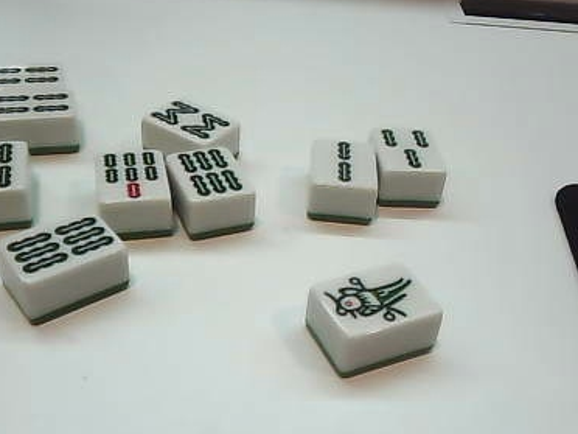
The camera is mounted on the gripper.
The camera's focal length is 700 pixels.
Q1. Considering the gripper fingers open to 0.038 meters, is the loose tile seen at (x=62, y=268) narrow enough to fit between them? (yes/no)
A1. No.

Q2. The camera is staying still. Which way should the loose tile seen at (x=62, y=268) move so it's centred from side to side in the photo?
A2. Right.

